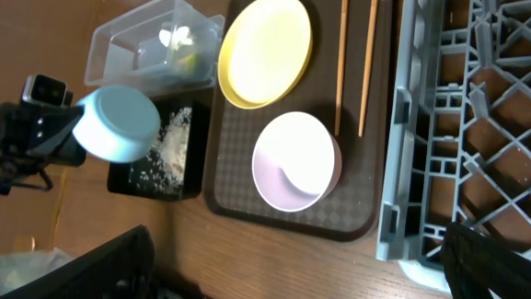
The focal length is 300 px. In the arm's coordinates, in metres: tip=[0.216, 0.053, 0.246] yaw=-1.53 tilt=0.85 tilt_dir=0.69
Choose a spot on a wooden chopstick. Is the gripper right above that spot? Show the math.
Wooden chopstick: at (371, 24)
Going straight down, the gripper lands at: (436, 221)
Gap right in the picture ≈ -0.052 m
Gap up in the picture ≈ 0.236 m
Picture right, in the arm's axes = (cos(yaw), sin(yaw)) = (cos(-1.53), sin(-1.53)) = (0.041, -0.999)
Picture up, in the arm's axes = (-sin(yaw), cos(yaw)) = (0.999, 0.041)
Move = gap right × picture right + gap up × picture up = -0.052 × (0.041, -0.999) + 0.236 × (0.999, 0.041) = (0.234, 0.062) m
New position = tip + move = (0.216, 0.053) + (0.234, 0.062) = (0.450, 0.115) m
Length of the move = √(0.234² + 0.062²) = 0.242 m
Lined up (within 0.02 m)? 0.242 ≥ 0.02, so no
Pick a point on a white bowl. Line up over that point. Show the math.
White bowl: at (297, 153)
Going straight down, the gripper lands at: (436, 221)
Gap right in the picture ≈ -0.160 m
Gap up in the picture ≈ 0.084 m
Picture right, in the arm's axes = (cos(yaw), sin(yaw)) = (cos(-1.53), sin(-1.53)) = (0.041, -0.999)
Picture up, in the arm's axes = (-sin(yaw), cos(yaw)) = (0.999, 0.041)
Move = gap right × picture right + gap up × picture up = -0.160 × (0.041, -0.999) + 0.084 × (0.999, 0.041) = (0.077, 0.163) m
New position = tip + move = (0.216, 0.053) + (0.077, 0.163) = (0.293, 0.216) m
Length of the move = √(0.077² + 0.163²) = 0.180 m
Already lined up (within 0.02 m)? 0.180 ≥ 0.02, so no
